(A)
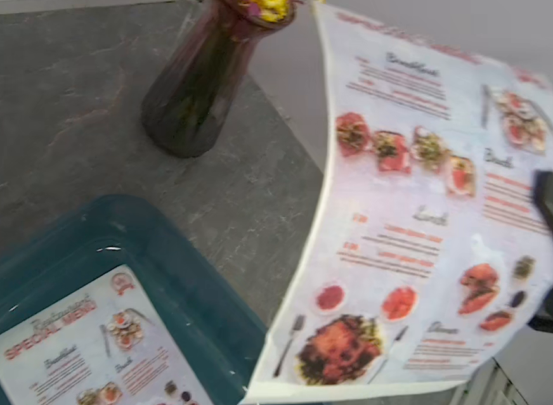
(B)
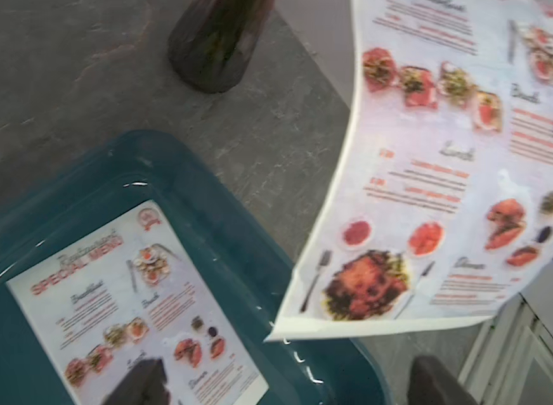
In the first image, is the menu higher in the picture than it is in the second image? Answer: no
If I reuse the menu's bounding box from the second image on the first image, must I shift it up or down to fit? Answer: down
